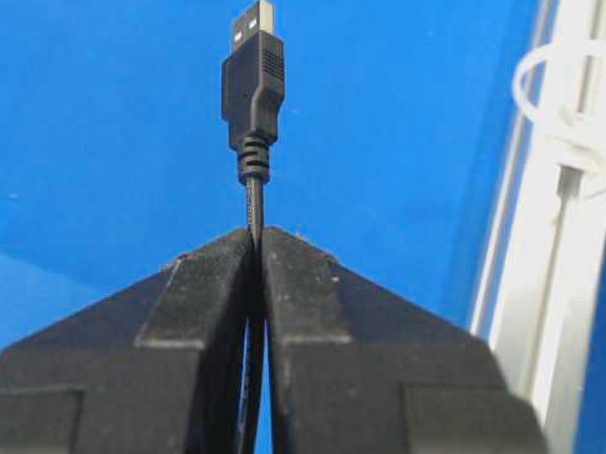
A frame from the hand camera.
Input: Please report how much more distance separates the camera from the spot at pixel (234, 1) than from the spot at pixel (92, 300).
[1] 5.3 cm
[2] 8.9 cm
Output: 1
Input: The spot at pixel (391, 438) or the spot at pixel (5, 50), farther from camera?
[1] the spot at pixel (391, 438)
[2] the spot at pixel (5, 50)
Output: 2
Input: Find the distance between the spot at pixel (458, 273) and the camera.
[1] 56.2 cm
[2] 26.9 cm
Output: 2
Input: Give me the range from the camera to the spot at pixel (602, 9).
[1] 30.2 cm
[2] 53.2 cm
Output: 1
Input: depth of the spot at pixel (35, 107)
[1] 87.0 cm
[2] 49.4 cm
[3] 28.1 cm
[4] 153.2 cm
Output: 3
